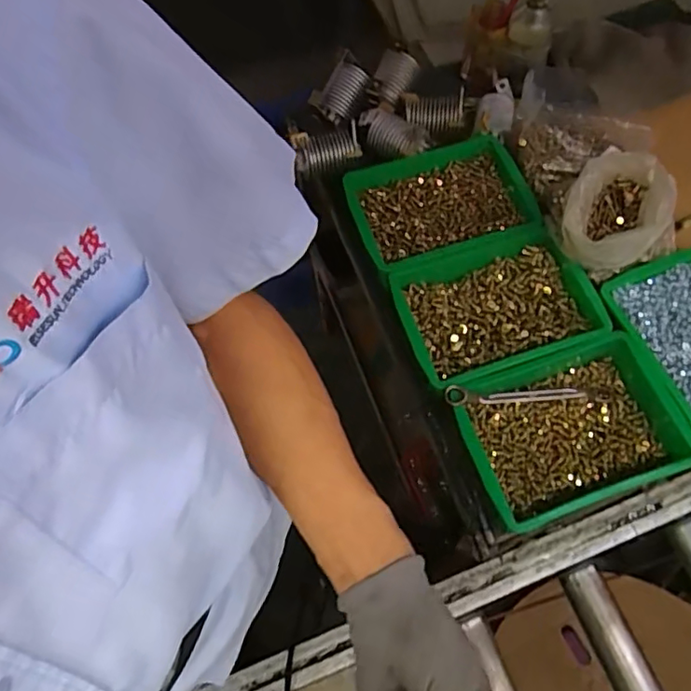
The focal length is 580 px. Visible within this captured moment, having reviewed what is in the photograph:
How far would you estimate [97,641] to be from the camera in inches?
11.71

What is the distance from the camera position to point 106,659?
0.31 m

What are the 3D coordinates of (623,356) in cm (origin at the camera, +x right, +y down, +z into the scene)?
(34.6, 1.3, 68.7)

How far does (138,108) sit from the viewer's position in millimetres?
254

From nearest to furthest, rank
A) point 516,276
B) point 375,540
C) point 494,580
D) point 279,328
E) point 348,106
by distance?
point 375,540 → point 279,328 → point 494,580 → point 516,276 → point 348,106

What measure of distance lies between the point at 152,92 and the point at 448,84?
837mm

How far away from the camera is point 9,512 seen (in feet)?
0.73

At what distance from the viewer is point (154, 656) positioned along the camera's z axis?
1.132 ft

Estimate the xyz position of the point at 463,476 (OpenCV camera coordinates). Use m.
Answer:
(0.146, 0.159, 0.690)

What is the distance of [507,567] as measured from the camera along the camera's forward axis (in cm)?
66.0

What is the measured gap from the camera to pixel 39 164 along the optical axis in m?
0.22

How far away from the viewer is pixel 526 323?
764 mm

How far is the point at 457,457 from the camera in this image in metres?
0.70

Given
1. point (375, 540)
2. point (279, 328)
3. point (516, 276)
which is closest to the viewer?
point (375, 540)

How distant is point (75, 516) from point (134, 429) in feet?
0.14

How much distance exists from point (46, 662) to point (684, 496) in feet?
2.25

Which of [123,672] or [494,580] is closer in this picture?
[123,672]

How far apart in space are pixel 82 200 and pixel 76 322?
0.158 feet

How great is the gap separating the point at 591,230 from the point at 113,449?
2.206ft

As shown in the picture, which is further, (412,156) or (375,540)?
(412,156)

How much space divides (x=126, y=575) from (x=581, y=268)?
663 millimetres

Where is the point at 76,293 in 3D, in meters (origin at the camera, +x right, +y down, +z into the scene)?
(-0.105, -0.021, 0.238)

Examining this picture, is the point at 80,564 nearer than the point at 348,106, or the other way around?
the point at 80,564
